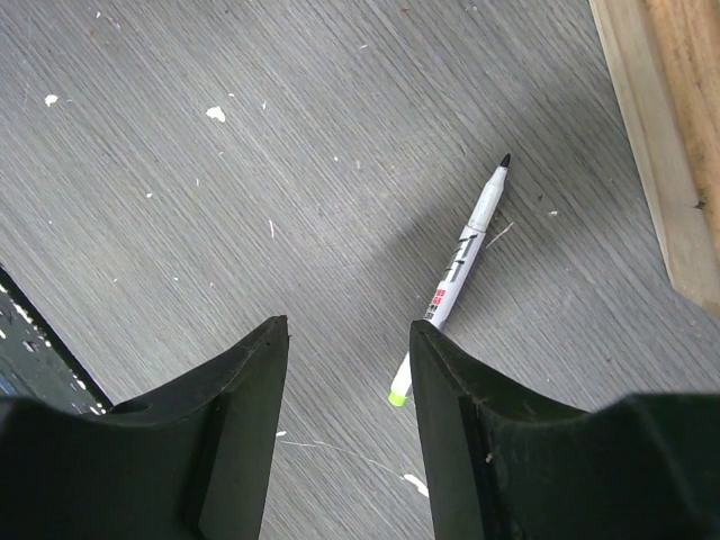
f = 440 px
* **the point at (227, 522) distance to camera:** 3.3 inches
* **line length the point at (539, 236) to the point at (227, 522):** 6.7 inches
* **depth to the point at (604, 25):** 6.4 inches
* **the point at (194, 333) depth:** 10.4 inches
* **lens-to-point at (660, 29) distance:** 5.0 inches
